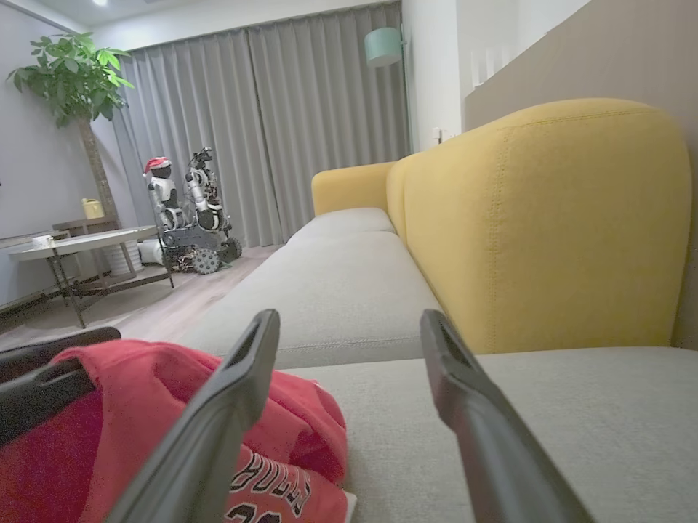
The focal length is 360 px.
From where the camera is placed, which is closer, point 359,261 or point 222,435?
point 222,435

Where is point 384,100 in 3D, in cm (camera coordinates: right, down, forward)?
(34.3, -152.7, 354.3)

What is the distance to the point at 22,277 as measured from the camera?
7.051ft

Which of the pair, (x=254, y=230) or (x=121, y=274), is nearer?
(x=121, y=274)

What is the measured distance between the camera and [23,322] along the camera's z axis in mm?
2181

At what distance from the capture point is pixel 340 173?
9.438ft

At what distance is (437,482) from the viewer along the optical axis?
252mm

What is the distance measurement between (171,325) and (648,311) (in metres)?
1.87

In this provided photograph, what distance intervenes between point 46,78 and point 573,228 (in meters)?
3.77

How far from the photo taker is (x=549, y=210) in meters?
0.50

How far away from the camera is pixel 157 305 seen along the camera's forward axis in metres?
2.17

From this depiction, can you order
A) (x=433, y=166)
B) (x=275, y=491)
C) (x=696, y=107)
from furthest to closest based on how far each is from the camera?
1. (x=433, y=166)
2. (x=696, y=107)
3. (x=275, y=491)

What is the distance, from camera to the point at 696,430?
0.28 m

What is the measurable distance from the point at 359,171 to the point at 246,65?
1733 mm

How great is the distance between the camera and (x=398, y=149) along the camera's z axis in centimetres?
362.7

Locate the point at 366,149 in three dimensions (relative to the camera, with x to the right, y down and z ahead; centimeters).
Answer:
(16.9, -110.3, 364.4)

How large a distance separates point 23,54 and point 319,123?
7.843 ft

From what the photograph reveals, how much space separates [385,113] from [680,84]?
3249mm

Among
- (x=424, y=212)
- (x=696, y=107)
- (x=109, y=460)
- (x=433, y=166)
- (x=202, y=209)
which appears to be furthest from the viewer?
(x=202, y=209)

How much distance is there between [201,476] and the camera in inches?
2.33

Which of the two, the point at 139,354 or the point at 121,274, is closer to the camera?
the point at 139,354

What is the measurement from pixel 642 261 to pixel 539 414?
33.9 centimetres

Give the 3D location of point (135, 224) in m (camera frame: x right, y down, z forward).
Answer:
(-2.261, -0.395, 3.801)
